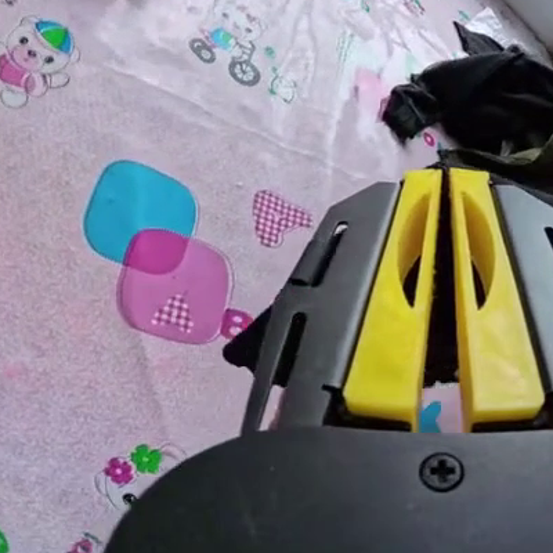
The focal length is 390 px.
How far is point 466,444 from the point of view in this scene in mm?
53

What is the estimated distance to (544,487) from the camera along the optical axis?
45 millimetres

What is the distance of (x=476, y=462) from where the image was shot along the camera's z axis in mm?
51

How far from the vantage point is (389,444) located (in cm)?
5.8

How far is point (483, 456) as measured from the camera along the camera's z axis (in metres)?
0.051

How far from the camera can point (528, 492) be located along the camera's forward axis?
45 mm
